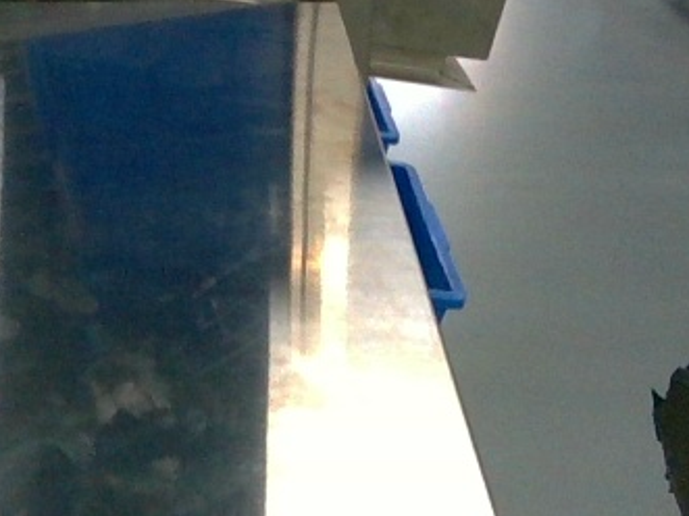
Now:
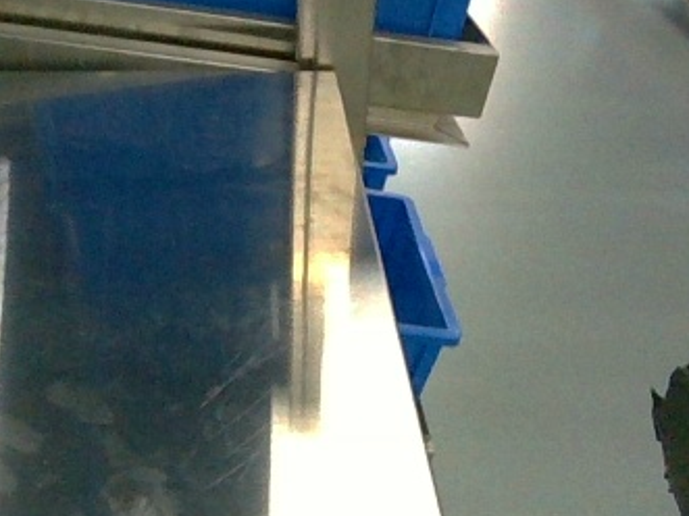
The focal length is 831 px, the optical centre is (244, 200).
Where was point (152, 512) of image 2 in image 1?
[139, 397]
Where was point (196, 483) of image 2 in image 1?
[189, 368]
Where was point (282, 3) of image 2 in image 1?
out of view
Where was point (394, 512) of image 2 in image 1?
[407, 396]
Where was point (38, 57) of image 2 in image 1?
out of view
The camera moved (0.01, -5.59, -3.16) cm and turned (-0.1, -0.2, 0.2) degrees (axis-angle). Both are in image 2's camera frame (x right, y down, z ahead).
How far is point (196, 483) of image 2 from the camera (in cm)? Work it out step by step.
In image 1: (189, 368)
Lens distortion: small
With the camera's turn undone = (189, 368) rotated by (0.1, 0.2, -0.2) degrees = (193, 367)
Disparity in y = 367 - 483 = -116 px
Pixels from centre = 367 - 200 = 167 px
Depth = (focal length * move down - pixels from centre * move ahead) / disparity = (831 * (-5.59) - 167 * (-3.16)) / (-116) = (-4645.29 - (-527.72)) / (-116) = -4117.57 / (-116) = 35.5 cm
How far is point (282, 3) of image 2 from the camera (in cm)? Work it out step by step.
In image 1: out of view, so can't triangulate
Depth by eye ≈ 80.5 cm
